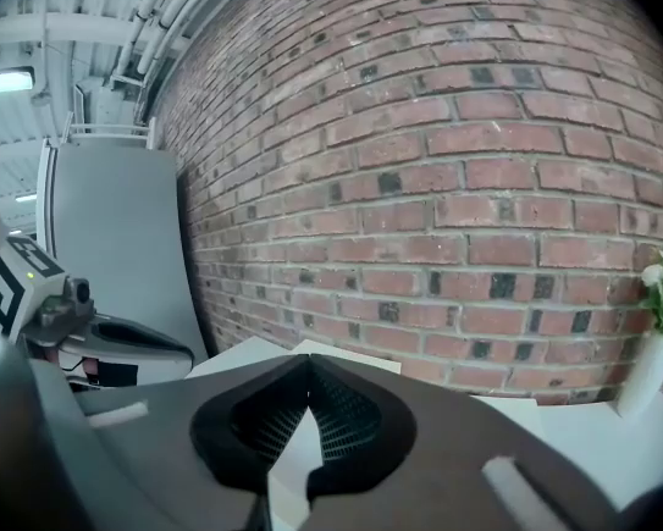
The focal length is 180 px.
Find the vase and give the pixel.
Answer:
(653, 371)

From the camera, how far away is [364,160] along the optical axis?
1.018 ft

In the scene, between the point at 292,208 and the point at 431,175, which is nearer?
the point at 431,175

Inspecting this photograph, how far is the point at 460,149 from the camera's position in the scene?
234 mm

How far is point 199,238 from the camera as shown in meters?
0.662

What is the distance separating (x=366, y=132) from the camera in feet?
0.970

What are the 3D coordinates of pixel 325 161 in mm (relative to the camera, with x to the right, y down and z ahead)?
(-10, -210, 346)

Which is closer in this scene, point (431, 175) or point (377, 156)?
point (431, 175)

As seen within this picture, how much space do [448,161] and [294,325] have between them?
487mm

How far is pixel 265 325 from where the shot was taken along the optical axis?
0.540 m

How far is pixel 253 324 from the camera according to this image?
573 mm

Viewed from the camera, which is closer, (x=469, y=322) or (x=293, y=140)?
(x=469, y=322)

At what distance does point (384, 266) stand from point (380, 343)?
0.163m

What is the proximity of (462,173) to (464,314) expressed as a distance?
0.228 meters

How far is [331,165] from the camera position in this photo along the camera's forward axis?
341mm

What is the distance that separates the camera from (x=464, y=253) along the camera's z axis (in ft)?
0.868

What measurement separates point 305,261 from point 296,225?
0.286 ft

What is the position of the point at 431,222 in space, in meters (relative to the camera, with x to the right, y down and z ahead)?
(0.164, -0.069, 0.281)
